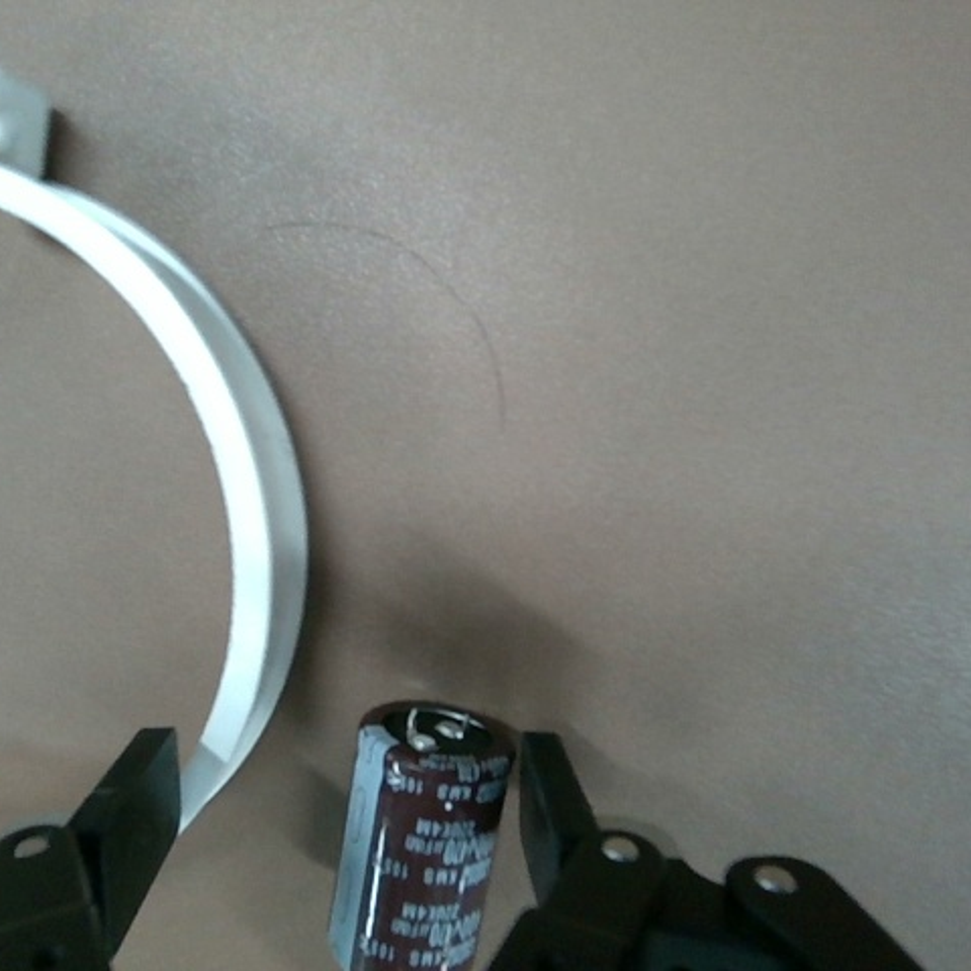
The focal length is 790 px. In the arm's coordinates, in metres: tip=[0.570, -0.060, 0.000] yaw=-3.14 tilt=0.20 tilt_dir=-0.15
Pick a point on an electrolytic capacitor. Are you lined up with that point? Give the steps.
Electrolytic capacitor: at (423, 840)
Where the gripper would land: (355, 778)
Offset right in the image ≈ 0.020 m
Offset up in the image ≈ 0.002 m
Image right, in the arm's axes = (cos(yaw), sin(yaw)) = (cos(-3.14), sin(-3.14)) = (-1.000, -0.002)
Image up, in the arm's axes = (-sin(yaw), cos(yaw)) = (0.002, -1.000)
Move = offset right · image right + offset up · image up = 0.020 · (-1.000, -0.002) + 0.002 · (0.002, -1.000) = (-0.020, -0.002) m
Goal = tip + move = (0.570, -0.060) + (-0.020, -0.002) = (0.550, -0.062) m
Distance to move = √((-0.020)² + (-0.002)²) = 0.02010 m
Lined up (within 0.02 m)? 0.02010 ≥ 0.02, so no
